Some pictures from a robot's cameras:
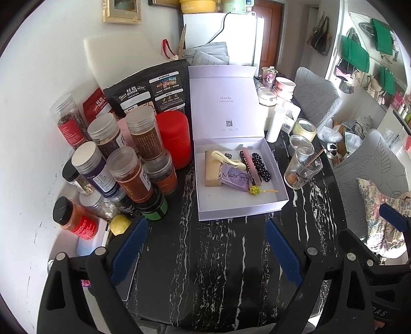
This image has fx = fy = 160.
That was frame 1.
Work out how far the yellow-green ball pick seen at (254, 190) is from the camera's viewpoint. around 396 millimetres
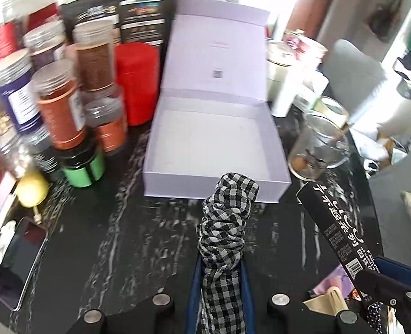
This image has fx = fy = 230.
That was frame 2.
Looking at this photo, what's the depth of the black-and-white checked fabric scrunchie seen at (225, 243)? around 103 millimetres
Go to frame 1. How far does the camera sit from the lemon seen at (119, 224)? around 327 millimetres
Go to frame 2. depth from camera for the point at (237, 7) around 443 millimetres
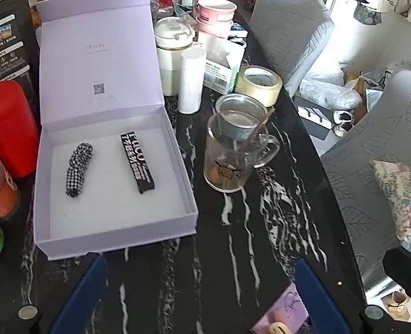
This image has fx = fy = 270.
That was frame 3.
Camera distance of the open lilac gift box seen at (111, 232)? around 318 millimetres
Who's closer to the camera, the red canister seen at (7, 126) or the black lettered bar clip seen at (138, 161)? the red canister
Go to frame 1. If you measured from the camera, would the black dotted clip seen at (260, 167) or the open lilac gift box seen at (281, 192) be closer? the open lilac gift box
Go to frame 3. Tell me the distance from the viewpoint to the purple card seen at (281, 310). around 314 millimetres
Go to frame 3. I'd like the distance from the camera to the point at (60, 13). around 416 millimetres
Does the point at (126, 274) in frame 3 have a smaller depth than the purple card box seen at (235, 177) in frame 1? yep
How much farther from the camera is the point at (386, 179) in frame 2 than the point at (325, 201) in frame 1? 149 millimetres
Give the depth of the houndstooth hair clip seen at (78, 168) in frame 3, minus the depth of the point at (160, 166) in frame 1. 65 millimetres
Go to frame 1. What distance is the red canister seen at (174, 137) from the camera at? around 369 millimetres
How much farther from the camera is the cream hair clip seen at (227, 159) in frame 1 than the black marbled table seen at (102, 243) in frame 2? 131 millimetres
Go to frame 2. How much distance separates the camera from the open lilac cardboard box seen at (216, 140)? around 444 millimetres
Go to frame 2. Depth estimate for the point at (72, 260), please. around 264 millimetres
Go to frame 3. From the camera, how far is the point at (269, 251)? around 384 millimetres
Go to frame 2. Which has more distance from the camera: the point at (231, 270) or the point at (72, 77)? the point at (72, 77)
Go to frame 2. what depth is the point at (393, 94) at around 1506 millimetres
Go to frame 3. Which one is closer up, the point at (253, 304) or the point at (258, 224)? the point at (253, 304)
